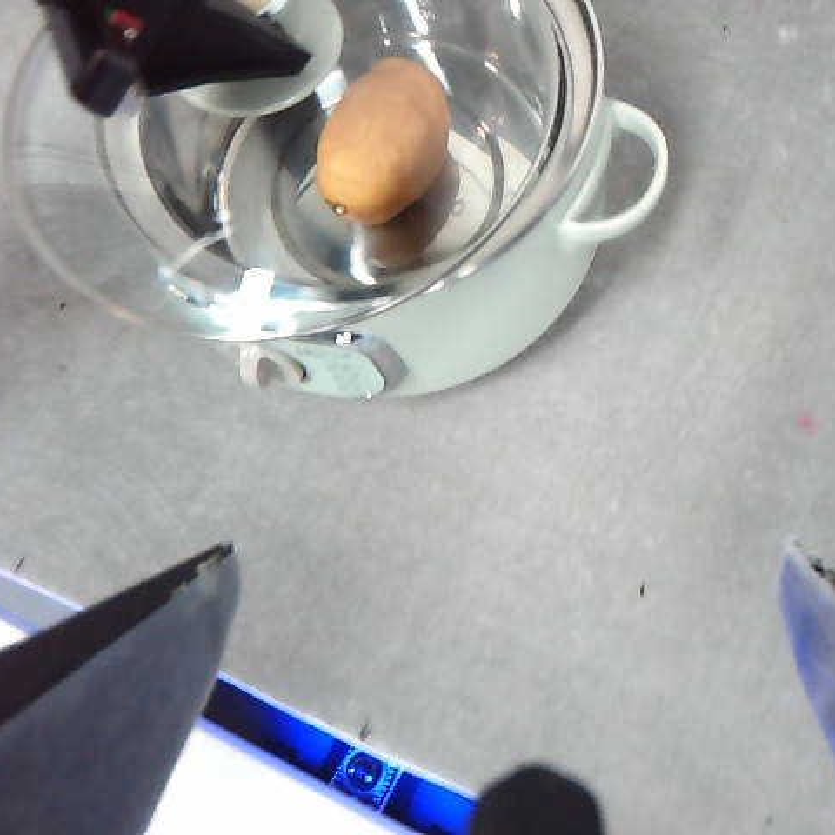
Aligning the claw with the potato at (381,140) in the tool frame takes 7 cm left and 6 cm up.
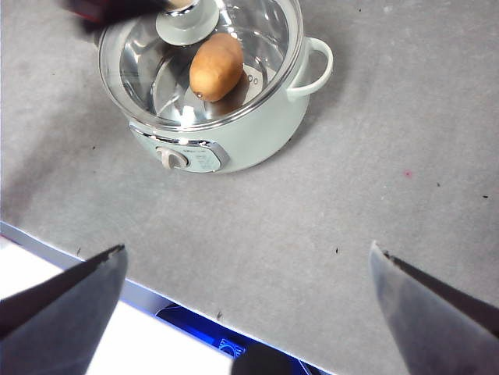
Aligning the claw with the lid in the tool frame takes 1 cm right and 9 cm up.
